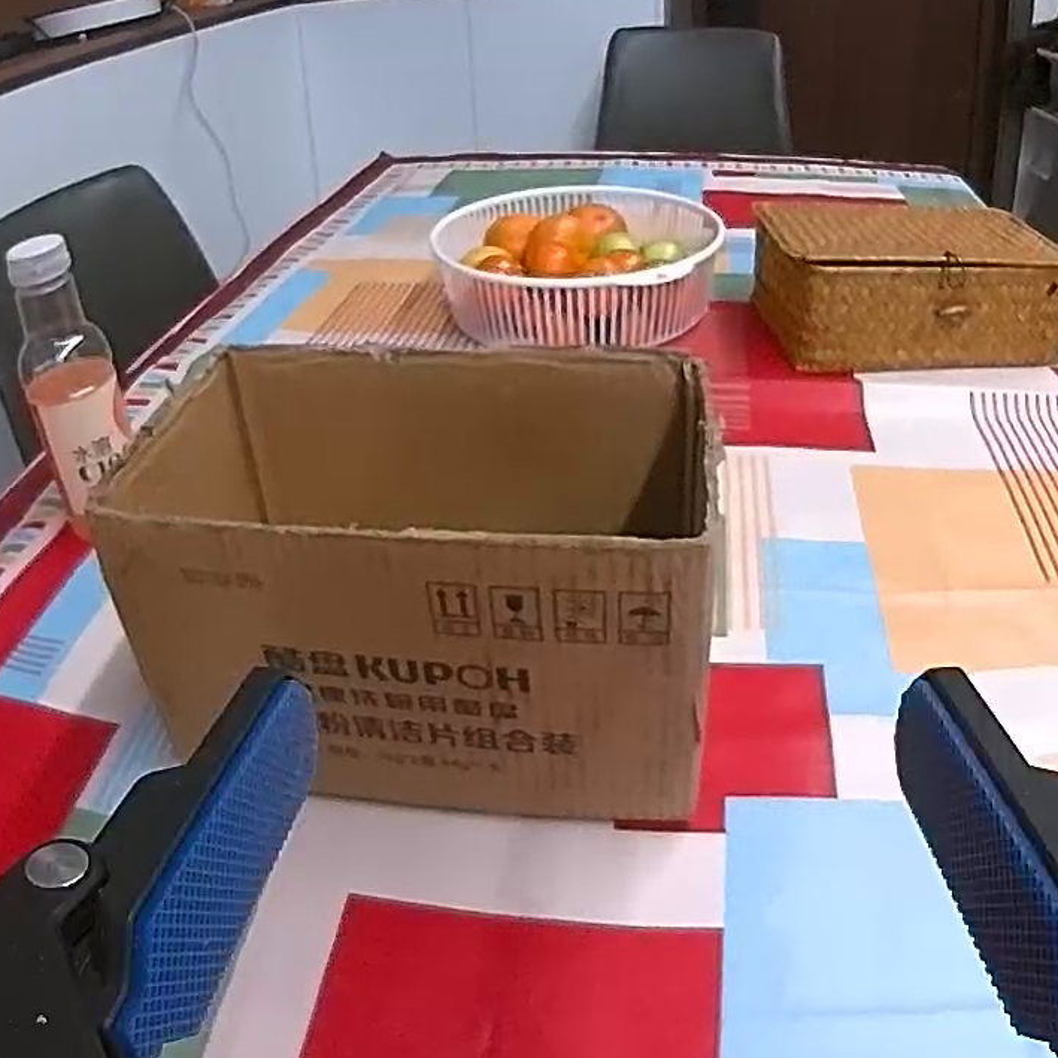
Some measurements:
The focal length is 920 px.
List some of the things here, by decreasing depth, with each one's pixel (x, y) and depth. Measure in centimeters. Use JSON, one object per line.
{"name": "dark gray chair", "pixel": [688, 90], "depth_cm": 179.3}
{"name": "white plastic fruit basket", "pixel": [652, 308], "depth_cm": 72.0}
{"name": "orange fruit", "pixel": [546, 257], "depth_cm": 71.9}
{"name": "clear plastic bottle", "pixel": [67, 370], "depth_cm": 48.3}
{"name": "open cardboard box", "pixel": [488, 576], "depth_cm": 29.2}

